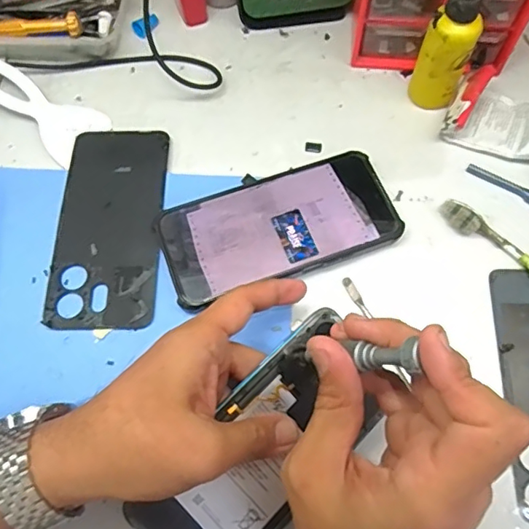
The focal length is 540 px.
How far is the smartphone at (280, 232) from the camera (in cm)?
38.5
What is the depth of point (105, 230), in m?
0.382
